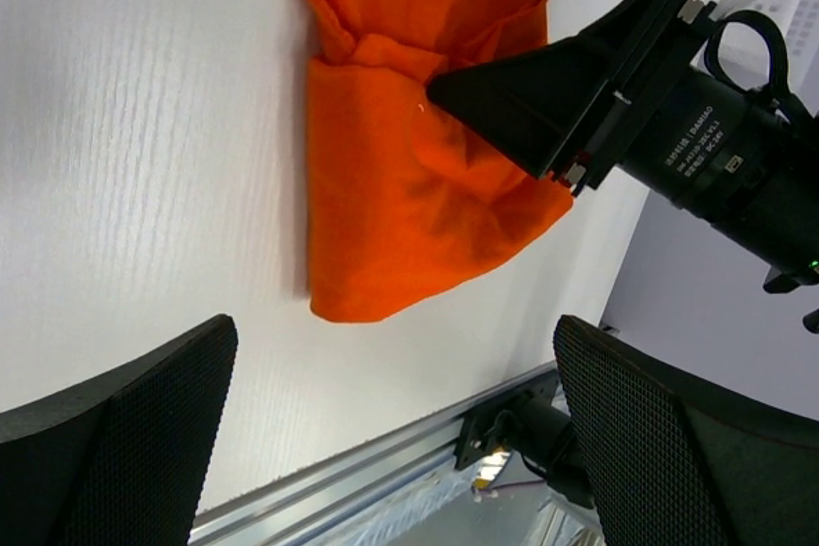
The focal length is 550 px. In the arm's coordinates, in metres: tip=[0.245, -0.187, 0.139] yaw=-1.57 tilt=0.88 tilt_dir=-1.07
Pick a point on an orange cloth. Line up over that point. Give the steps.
Orange cloth: pixel (419, 207)
Where the gripper would land: (170, 207)
Error right in the image ≈ 0.113 m
Error up in the image ≈ -0.023 m
Image right, in the arm's axes = (cos(yaw), sin(yaw)) = (cos(-1.57), sin(-1.57)) = (0.001, -1.000)
Image up, in the arm's axes = (-sin(yaw), cos(yaw)) = (1.000, 0.001)
Move = error right × image right + error up × image up = 0.113 × (0.001, -1.000) + (-0.023) × (1.000, 0.001) = (-0.023, -0.113) m
New position = tip + move = (0.245, -0.187) + (-0.023, -0.113) = (0.222, -0.300) m
Distance to move = √((-0.023)² + (-0.113)²) = 0.115 m
Lined up before moving (within 0.02 m)? 0.115 ≥ 0.02, so no
